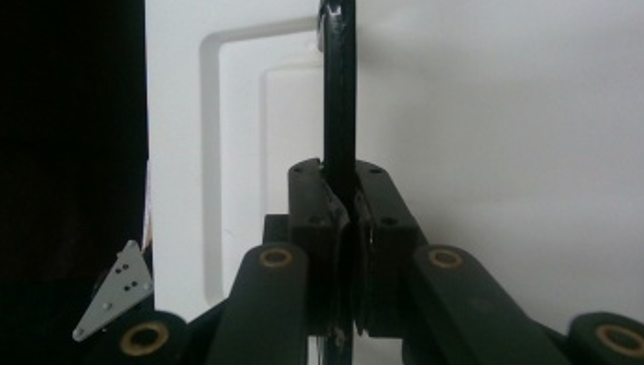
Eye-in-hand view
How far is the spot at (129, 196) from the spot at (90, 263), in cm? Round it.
Approximately 21 centimetres.
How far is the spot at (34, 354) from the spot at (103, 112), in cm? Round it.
Approximately 66 centimetres.
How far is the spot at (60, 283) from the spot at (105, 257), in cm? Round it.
Approximately 12 centimetres.
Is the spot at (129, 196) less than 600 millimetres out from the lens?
no
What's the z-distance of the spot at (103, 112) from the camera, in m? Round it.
Approximately 1.02 metres.
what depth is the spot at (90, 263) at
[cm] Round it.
It's roughly 109 centimetres from the lens.
